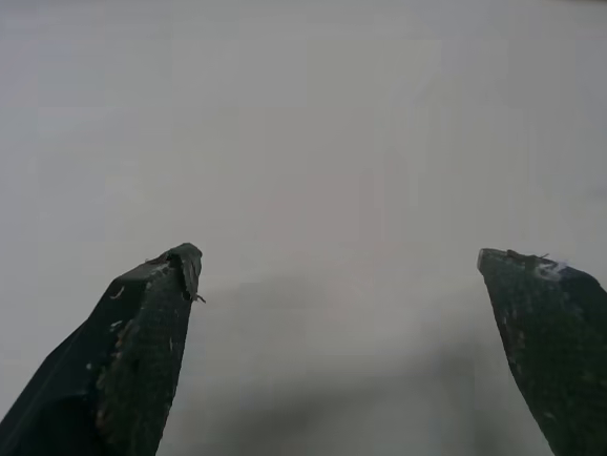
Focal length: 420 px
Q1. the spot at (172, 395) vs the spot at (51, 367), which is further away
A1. spot at (172, 395)

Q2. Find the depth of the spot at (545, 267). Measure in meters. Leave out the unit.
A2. 0.078

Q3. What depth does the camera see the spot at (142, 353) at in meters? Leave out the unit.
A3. 0.069

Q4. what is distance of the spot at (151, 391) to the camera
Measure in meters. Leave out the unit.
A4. 0.071

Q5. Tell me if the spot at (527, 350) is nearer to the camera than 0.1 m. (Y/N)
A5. Y

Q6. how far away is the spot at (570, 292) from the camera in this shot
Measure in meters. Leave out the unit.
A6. 0.070

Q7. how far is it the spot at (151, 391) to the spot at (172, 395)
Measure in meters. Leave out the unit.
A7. 0.012

